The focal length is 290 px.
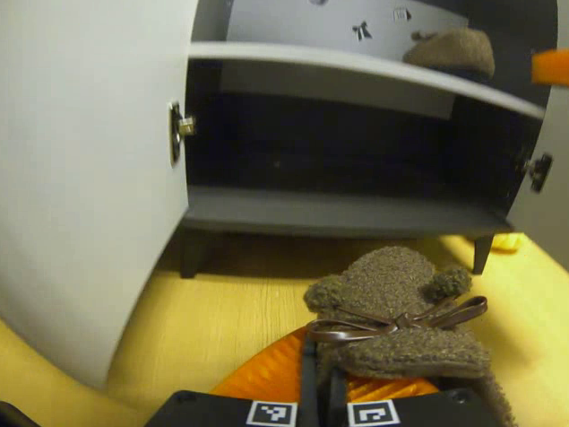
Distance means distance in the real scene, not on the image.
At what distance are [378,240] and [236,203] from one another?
28.7cm

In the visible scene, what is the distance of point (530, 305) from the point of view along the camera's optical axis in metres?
0.333

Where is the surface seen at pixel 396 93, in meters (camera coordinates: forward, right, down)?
(0.502, 0.223, -0.276)

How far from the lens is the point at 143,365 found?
247 millimetres

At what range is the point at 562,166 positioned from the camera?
0.778 feet

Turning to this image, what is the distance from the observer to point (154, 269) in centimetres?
38.9

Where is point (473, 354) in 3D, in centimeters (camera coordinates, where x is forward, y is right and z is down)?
(7.9, 6.9, 6.3)

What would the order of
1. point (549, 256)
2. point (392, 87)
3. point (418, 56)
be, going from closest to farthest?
1. point (549, 256)
2. point (418, 56)
3. point (392, 87)

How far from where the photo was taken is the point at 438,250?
0.480m

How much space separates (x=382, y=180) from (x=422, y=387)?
411 millimetres

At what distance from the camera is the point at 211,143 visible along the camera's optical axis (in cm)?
54.1

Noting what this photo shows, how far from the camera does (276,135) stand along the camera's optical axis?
21.72 inches

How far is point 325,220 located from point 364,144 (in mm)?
310

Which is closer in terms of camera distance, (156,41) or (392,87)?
(156,41)

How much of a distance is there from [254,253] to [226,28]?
1.504 feet

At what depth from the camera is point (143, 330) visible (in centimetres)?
29.2

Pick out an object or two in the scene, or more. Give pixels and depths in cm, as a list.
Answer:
- open cabinet (341, 213): 34.4 cm

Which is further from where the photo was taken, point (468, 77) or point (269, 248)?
point (269, 248)
